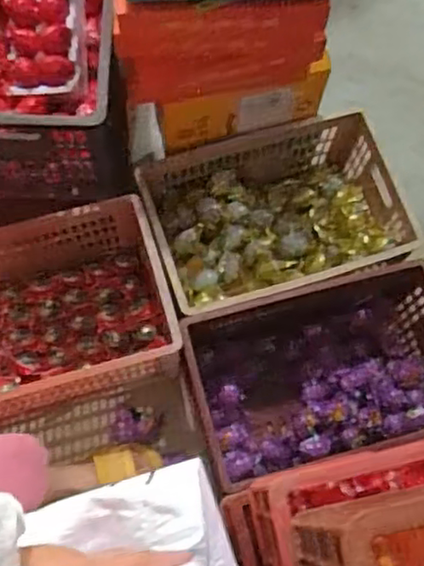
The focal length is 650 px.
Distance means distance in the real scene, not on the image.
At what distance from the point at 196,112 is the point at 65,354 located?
1.764 ft

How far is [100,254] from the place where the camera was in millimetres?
1383

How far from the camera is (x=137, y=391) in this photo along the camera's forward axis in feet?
4.370

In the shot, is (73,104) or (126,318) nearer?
(73,104)

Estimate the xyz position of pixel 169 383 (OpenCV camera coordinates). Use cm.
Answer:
(-8.9, 20.7, 133.2)

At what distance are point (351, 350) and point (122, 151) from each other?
0.598 m

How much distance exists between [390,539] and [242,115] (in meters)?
0.888

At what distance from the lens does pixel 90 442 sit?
1.299 m

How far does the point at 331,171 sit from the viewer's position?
55.22 inches

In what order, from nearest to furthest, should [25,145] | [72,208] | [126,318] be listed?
[25,145] < [72,208] < [126,318]

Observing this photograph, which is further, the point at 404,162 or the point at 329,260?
the point at 404,162

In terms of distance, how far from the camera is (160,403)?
132.1 centimetres

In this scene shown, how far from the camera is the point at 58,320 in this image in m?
1.337

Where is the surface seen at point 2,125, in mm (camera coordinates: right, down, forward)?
(-322, -241, 1015)

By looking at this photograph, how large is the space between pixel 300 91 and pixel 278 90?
1.68 inches

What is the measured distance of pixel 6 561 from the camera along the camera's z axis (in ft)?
1.329

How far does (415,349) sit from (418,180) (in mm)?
400

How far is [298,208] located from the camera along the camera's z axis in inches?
54.68

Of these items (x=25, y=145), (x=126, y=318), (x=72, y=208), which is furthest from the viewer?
(x=126, y=318)

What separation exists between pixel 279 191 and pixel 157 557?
1.024 m

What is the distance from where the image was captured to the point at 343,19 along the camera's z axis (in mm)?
1605

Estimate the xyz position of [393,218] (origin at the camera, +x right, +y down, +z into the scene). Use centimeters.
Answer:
(35.1, -12.4, 127.9)
